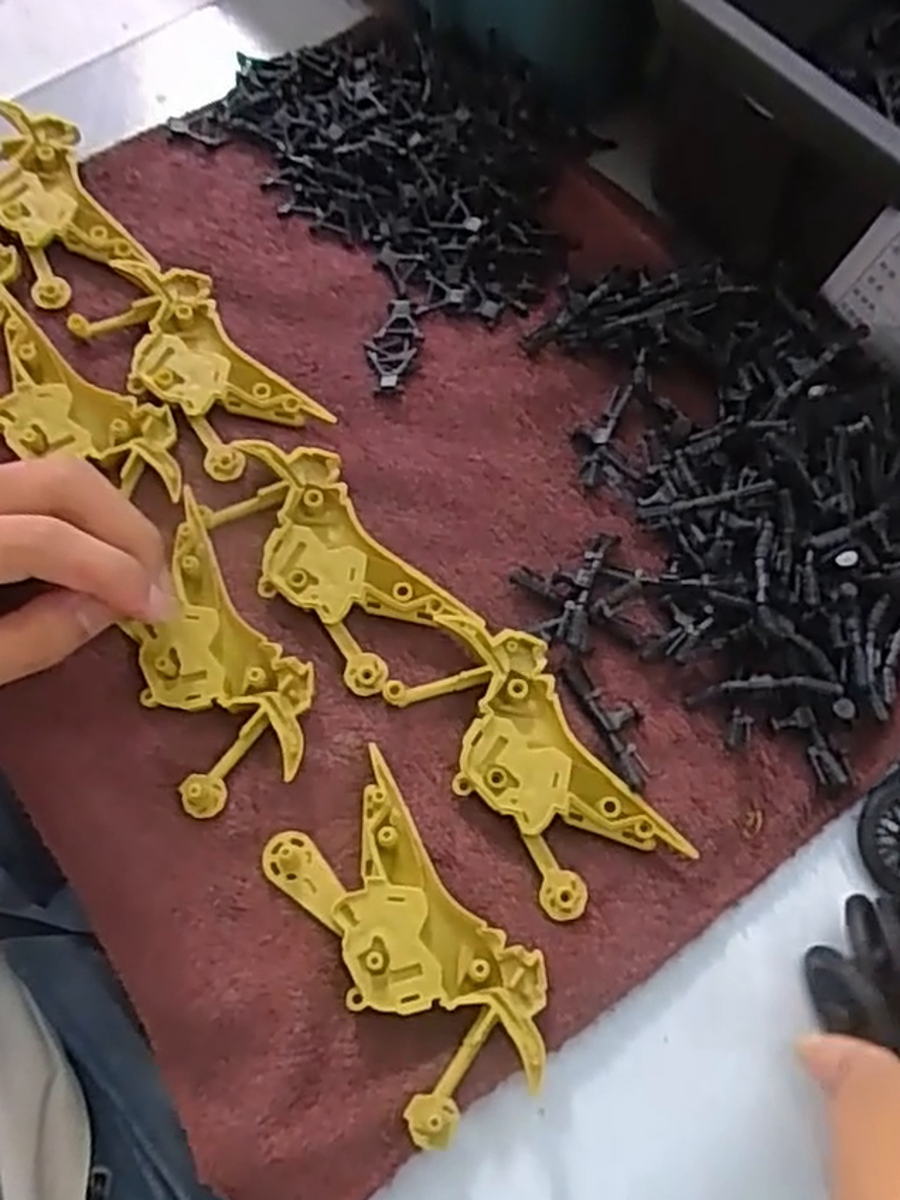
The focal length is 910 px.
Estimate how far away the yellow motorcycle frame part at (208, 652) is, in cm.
30.6
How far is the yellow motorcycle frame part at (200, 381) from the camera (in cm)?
35.2
